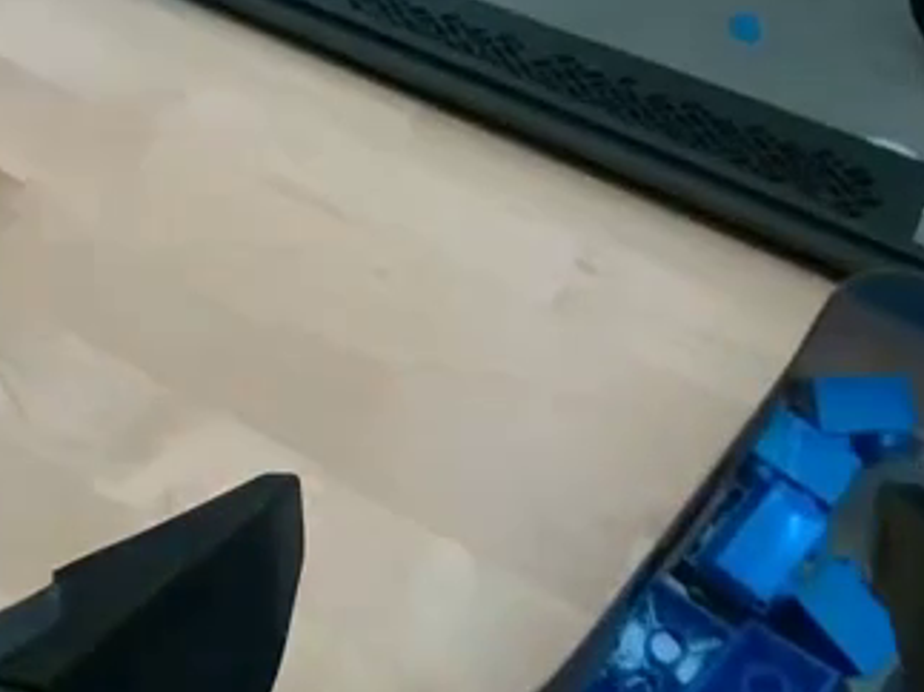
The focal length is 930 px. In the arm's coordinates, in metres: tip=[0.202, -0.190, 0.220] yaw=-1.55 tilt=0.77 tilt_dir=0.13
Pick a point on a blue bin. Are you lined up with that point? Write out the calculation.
Blue bin: at (851, 661)
Spot straight below the gripper: (611, 642)
Offset right in the picture: about 0.071 m
Offset up in the picture: about -0.004 m
Picture right, in the arm's axes = (cos(yaw), sin(yaw)) = (cos(-1.55), sin(-1.55)) = (0.021, -1.000)
Picture up, in the arm's axes = (-sin(yaw), cos(yaw)) = (1.000, 0.021)
Move = offset right * picture right + offset up * picture up = 0.071 * (0.021, -1.000) + (-0.004) * (1.000, 0.021) = (-0.003, -0.071) m
Goal = tip + move = (0.202, -0.190) + (-0.003, -0.071) = (0.199, -0.261) m
Distance to move = sqrt((-0.003)^2 + (-0.071)^2) = 0.071 m
Lined up (within 0.02 m)? 0.071 >= 0.02, so no
